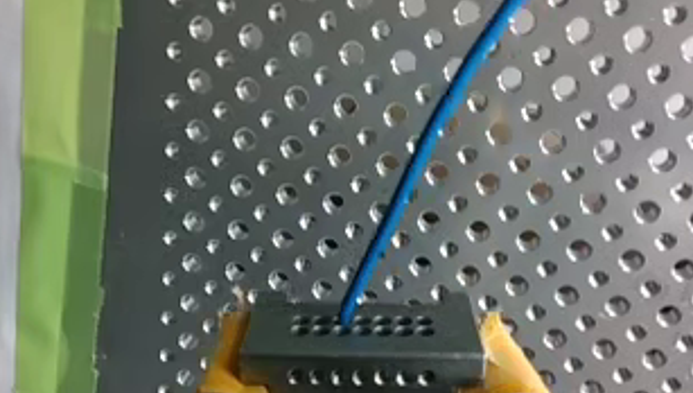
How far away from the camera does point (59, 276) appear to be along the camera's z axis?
1.039 ft

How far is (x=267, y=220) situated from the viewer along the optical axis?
0.947 feet

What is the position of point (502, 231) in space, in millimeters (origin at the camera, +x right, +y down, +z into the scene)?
(63, 14, 272)

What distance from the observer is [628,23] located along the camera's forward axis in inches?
9.53

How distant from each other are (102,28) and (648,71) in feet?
0.69

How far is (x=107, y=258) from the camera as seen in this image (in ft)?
1.01

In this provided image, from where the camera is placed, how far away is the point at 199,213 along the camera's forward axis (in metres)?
0.29

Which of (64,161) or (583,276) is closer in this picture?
(583,276)

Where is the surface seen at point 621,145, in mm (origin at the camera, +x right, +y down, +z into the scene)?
(102, -19, 254)

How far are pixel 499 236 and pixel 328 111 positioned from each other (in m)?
0.09

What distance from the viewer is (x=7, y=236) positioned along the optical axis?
1.041 ft

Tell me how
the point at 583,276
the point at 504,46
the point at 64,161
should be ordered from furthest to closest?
the point at 64,161, the point at 583,276, the point at 504,46

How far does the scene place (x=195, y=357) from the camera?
31.6cm

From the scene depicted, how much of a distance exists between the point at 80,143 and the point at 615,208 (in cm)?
22.1

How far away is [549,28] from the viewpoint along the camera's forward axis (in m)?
0.25

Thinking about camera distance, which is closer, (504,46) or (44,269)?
(504,46)

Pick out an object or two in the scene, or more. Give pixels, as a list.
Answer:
- connector (362,335)

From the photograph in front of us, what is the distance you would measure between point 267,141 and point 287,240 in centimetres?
4.5
